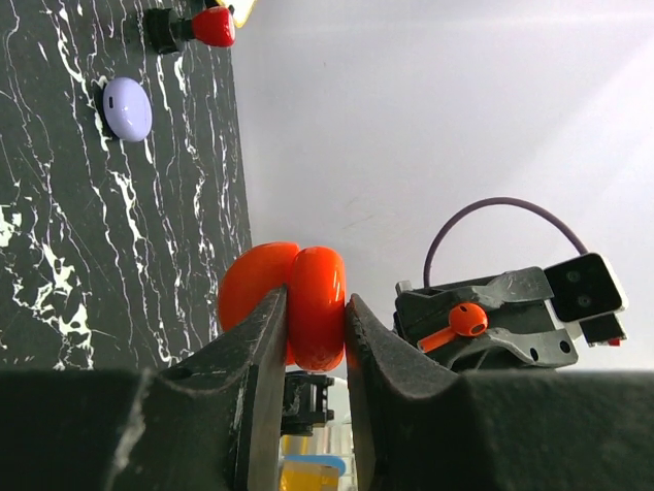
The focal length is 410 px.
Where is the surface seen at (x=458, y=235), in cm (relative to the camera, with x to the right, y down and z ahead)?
(25.4, -1.9, 78.5)

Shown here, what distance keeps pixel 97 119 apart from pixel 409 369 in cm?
31.4

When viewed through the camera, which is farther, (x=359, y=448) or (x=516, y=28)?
(x=516, y=28)

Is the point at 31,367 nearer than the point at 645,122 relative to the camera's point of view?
Yes

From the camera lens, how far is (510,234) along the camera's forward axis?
2.548 feet

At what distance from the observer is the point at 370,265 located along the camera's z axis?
32.35 inches

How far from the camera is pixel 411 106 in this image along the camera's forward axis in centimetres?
71.2

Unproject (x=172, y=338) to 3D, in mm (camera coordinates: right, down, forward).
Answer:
(-161, 97, 416)

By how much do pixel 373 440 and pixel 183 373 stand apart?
36mm

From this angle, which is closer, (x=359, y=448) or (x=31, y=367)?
(x=359, y=448)

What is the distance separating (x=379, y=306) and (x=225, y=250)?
1.244ft

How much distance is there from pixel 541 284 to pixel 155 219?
1.094ft

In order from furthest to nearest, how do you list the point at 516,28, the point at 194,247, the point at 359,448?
1. the point at 516,28
2. the point at 194,247
3. the point at 359,448

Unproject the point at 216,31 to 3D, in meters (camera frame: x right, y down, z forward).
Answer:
(-0.107, -0.205, 0.385)

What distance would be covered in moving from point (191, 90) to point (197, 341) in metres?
0.304

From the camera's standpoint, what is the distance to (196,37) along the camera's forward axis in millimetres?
395

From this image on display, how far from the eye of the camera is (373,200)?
77.3 cm

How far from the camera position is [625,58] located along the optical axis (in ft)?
2.165

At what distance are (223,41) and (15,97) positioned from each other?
0.218 m

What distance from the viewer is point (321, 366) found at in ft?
0.459

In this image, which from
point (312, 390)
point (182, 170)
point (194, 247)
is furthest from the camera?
point (312, 390)

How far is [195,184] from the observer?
0.493 metres

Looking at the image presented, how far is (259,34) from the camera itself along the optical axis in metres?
0.684
